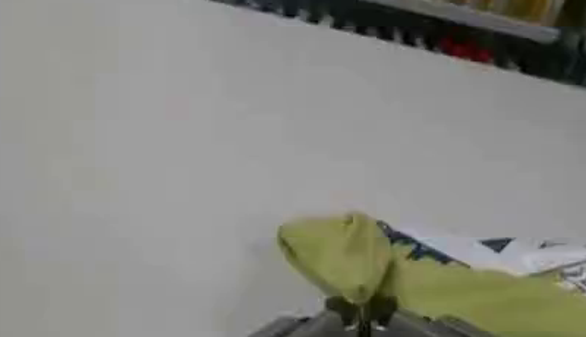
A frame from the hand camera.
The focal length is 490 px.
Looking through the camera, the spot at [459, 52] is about 1355 mm away.
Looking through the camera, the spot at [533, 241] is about 306 mm away.
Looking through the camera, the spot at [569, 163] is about 426 mm away.
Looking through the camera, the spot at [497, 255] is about 279 mm away.
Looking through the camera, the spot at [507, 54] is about 1479 mm away.
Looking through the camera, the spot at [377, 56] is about 570 mm away.
